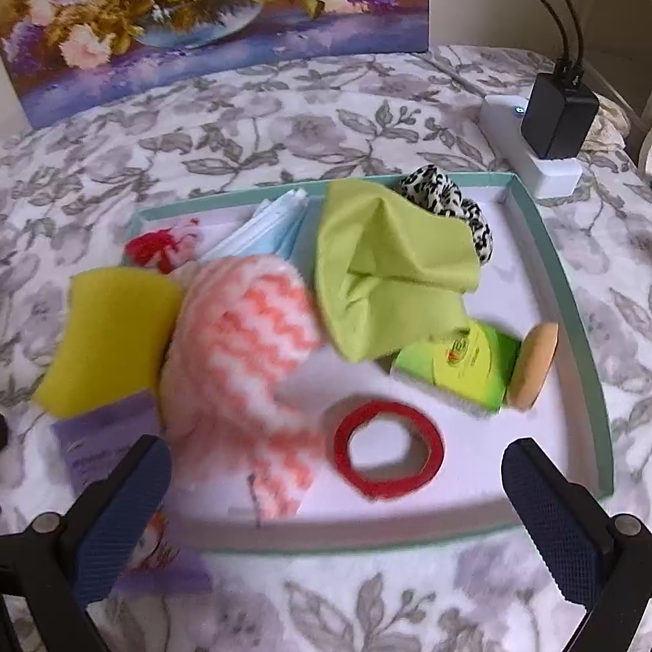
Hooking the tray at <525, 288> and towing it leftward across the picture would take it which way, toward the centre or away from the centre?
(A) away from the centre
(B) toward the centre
B
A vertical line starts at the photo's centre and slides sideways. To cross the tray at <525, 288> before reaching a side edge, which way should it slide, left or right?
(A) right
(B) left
A
